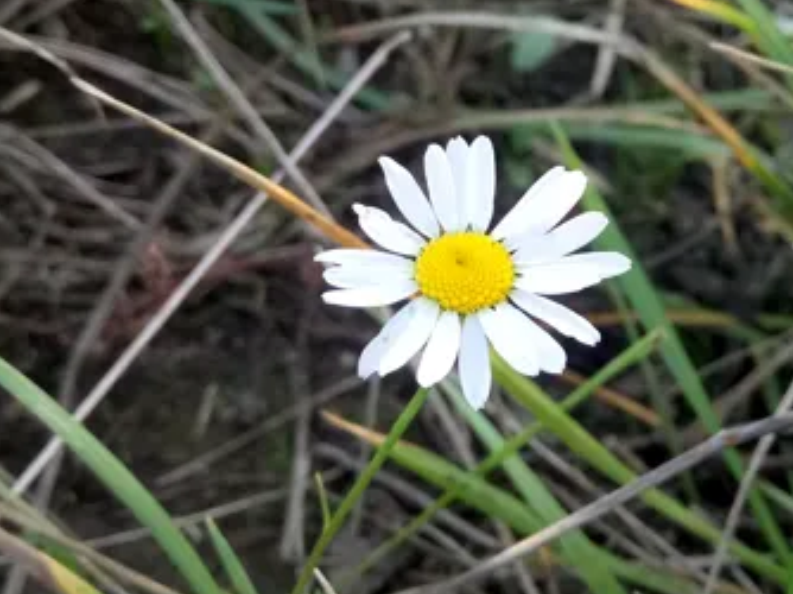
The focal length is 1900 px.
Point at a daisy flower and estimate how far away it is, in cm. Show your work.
Position in the image: (471, 269)
Edges: (324, 295), (625, 257)
Span in the image = sqrt((625 - 324)**2 + (295 - 257)**2) = 303 px
Actual span ~ 2.7 cm
Distance = focal length * actual span / span in the image = 1900 * 2.7 / 303 = 16.9 cm
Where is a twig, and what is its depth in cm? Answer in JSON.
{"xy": [665, 474], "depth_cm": 17.7}
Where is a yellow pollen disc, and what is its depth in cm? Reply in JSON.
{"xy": [464, 272], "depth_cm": 16.8}
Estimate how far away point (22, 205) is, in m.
0.24
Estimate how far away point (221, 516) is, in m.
0.22
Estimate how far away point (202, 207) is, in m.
0.24
